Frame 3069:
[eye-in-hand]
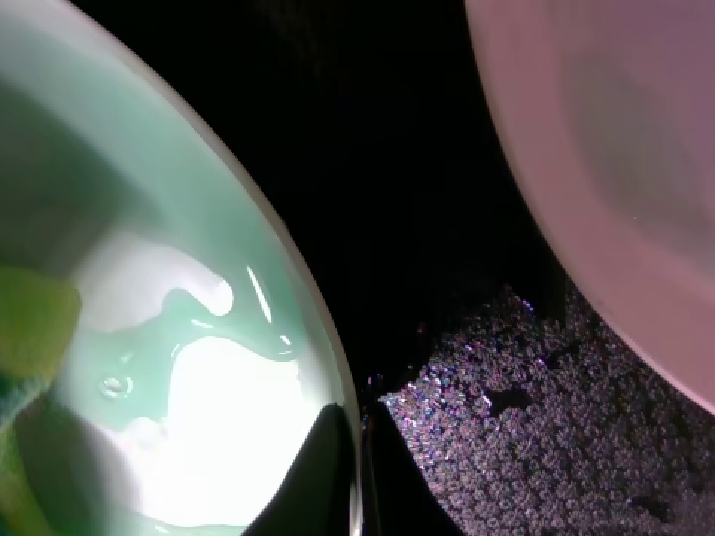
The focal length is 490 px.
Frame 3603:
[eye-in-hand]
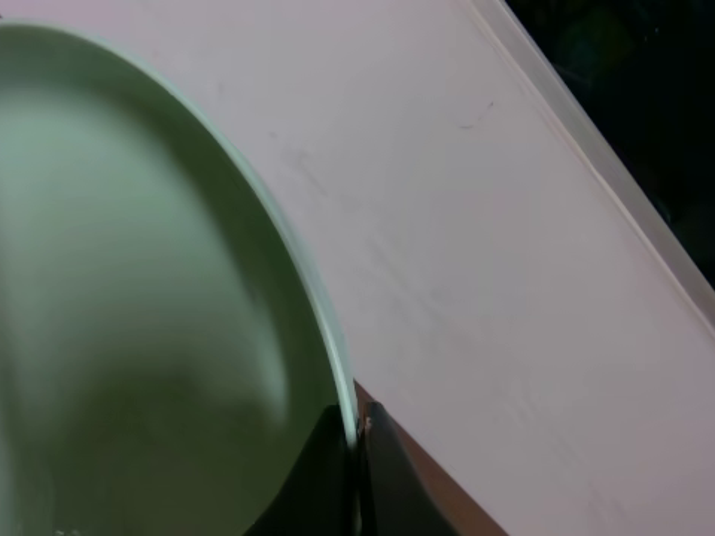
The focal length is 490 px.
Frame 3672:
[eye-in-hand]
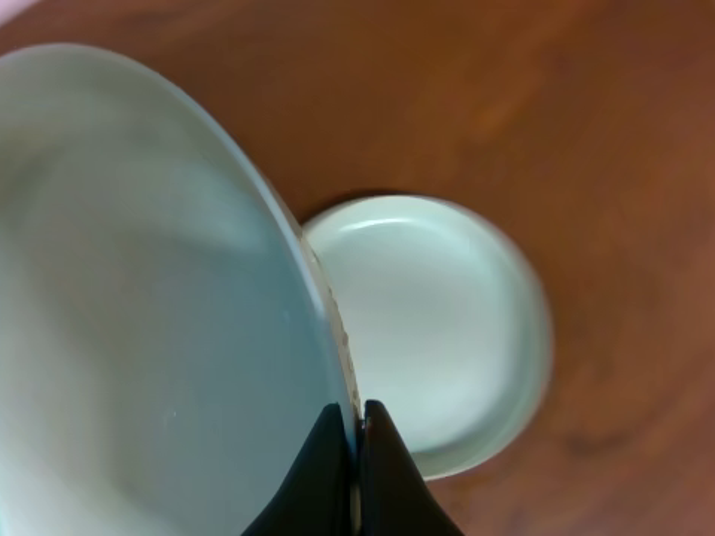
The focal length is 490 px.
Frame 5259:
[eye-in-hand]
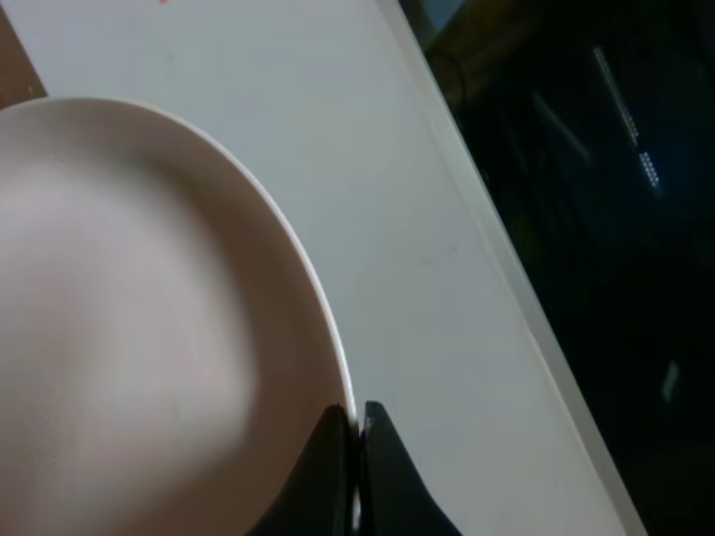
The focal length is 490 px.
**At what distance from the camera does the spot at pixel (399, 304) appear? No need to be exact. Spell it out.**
Fifty centimetres.

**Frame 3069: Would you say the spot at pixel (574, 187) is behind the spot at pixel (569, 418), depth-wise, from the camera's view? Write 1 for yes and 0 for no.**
0

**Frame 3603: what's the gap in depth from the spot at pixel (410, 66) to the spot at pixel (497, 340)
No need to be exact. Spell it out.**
Ten centimetres.

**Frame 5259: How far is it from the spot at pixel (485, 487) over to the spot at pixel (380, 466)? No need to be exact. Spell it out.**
Fifty-one centimetres.

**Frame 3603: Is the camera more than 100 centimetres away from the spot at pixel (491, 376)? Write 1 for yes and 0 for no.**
0

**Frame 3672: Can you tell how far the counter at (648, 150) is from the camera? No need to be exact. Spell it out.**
Thirty-nine centimetres.

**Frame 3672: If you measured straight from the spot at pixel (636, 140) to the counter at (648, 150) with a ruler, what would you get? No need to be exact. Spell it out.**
One centimetre.

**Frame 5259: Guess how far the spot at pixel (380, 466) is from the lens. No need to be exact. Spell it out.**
Seven centimetres.

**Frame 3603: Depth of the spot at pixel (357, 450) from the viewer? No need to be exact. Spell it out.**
Eight centimetres.

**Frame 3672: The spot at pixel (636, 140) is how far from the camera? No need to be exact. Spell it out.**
Thirty-nine centimetres.

